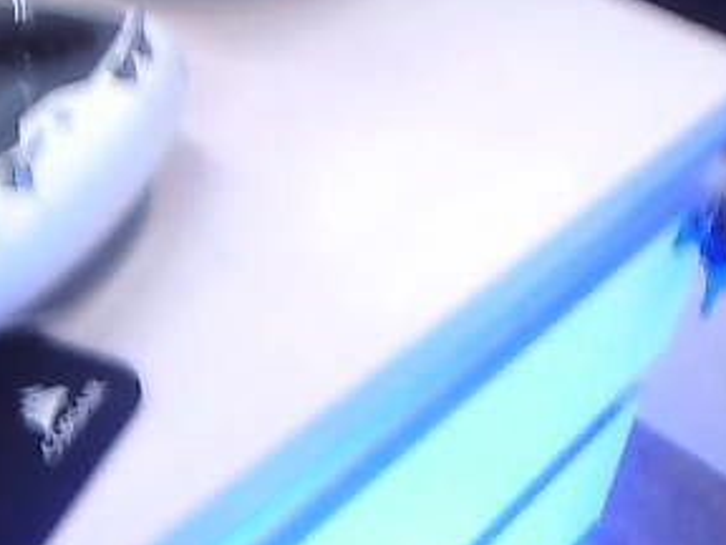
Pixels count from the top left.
distance from the spot at pixel (248, 195) to the drawer at (465, 452) is roughly 5.4 inches
In this image, the depth of the drawer at (465, 452) is roughly 18.5 inches.
Out of the spot at pixel (608, 1) and the spot at pixel (18, 473), the one further from the camera is the spot at pixel (608, 1).
